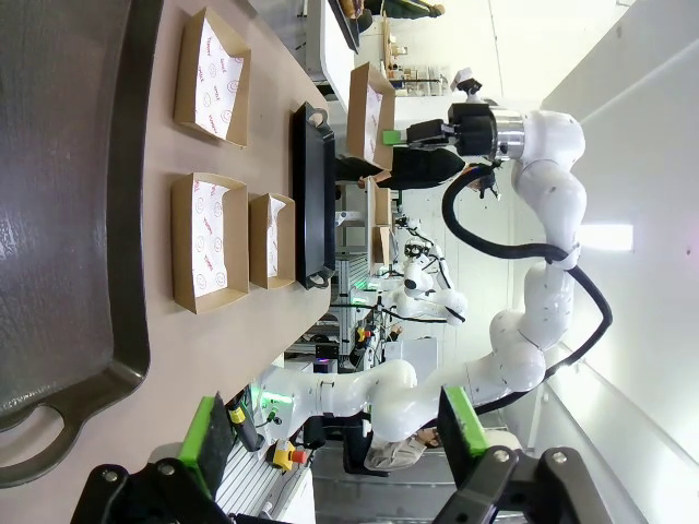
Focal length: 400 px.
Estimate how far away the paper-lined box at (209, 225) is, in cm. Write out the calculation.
True size ≈ 15.8 cm
Edge pixels: (208, 173), (211, 309)
Apparent size = √((211 - 208)² + (309 - 173)²) = 136 px
Distance from the camera = focal length · true size / apparent size = 400 · 15.8 / 136 = 46.5 cm
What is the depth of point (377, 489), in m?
3.885
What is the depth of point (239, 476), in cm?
83.7
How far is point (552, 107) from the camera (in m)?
3.688
